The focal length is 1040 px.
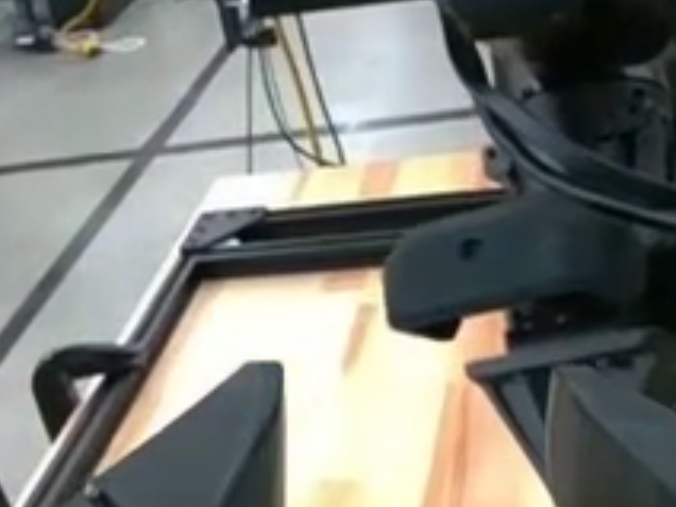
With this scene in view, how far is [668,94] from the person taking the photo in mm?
327

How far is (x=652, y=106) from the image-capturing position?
0.318 m

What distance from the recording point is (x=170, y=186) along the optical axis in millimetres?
3046

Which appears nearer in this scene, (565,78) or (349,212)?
(565,78)

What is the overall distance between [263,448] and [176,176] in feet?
10.051

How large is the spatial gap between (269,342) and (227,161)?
2.430 metres

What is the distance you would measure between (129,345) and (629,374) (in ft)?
1.653

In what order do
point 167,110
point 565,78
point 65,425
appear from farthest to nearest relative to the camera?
1. point 167,110
2. point 65,425
3. point 565,78

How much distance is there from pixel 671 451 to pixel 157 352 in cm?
67.7

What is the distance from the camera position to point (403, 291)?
0.268 m

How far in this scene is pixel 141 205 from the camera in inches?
117.42

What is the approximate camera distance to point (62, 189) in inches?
125.55

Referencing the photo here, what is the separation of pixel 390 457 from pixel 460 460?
42 millimetres

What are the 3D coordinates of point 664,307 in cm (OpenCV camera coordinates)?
(9.5, 1.6, 30.3)

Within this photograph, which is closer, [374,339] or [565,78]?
[565,78]

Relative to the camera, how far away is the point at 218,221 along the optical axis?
0.874 meters

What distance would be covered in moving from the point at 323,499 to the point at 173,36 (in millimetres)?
3929

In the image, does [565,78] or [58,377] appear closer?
[565,78]

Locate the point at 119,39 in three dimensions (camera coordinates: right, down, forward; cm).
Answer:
(-94.7, -92.4, 442.8)

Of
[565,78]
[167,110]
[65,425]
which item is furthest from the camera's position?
[167,110]

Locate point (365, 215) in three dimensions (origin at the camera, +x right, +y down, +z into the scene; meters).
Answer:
(0.021, -0.031, 0.832)

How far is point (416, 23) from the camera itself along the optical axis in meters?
3.689

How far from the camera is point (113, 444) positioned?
66.8 centimetres
